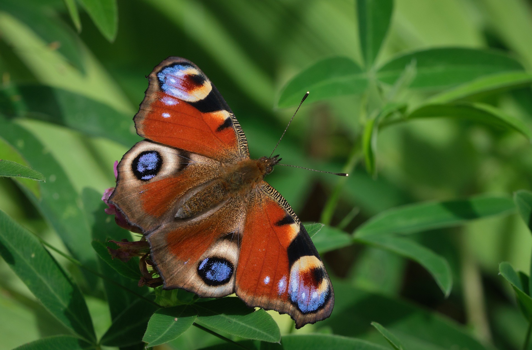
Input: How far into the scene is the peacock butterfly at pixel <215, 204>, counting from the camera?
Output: roughly 5.0 inches
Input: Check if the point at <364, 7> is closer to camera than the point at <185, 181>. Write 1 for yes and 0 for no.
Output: 0
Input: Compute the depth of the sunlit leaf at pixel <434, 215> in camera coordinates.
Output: roughly 6.2 inches
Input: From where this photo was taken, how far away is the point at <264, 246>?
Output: roughly 4.7 inches
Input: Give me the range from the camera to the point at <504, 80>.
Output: roughly 5.7 inches
